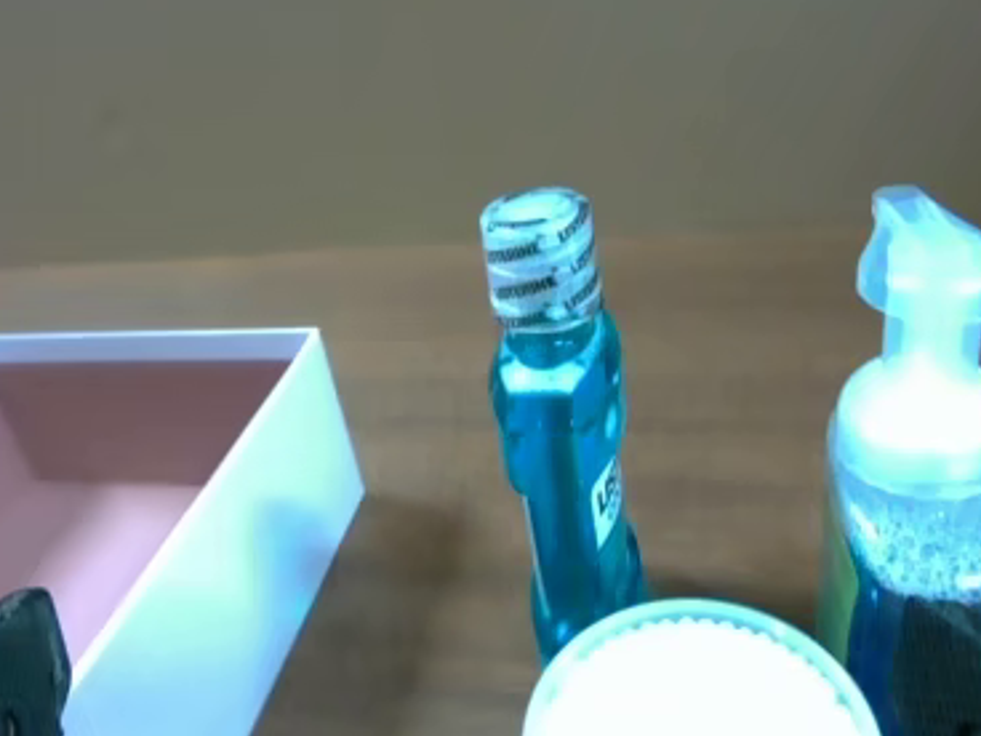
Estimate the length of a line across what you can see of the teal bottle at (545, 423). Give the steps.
Physical size ~ 3.7 cm
Opposite edges: (500, 429), (625, 415)
Size in the image = sqrt((625 - 500)**2 + (429 - 415)**2) = 126 px
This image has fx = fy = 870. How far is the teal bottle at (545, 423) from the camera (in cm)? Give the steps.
Distance from the camera = focal length * physical size / size in the image = 870 * 3.7 / 126 = 25.5 cm
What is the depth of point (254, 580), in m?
0.313
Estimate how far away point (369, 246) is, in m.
0.677
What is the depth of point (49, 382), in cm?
41.9
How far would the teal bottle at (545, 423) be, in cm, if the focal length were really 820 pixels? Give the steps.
Distance from the camera = focal length * physical size / size in the image = 820 * 3.7 / 126 = 24.1 cm
